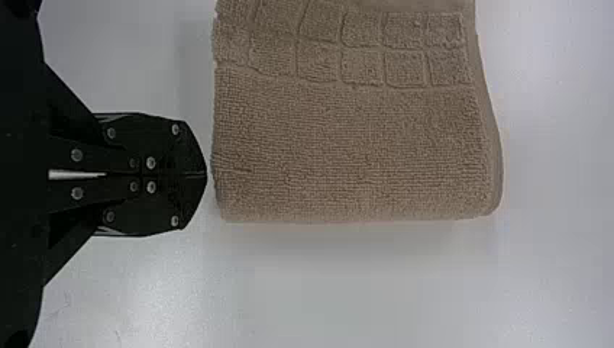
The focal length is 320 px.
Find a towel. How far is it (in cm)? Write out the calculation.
Pixel: (356, 134)
Edges: (215, 111), (491, 111)
Apparent size = 491 - 215 = 276 px
Physical size: about 17.8 cm
Distance = focal length * physical size / apparent size = 320 * 17.8 / 276 = 20.6 cm
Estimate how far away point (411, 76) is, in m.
0.213
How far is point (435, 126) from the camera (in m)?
0.202
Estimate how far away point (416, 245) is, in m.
0.227
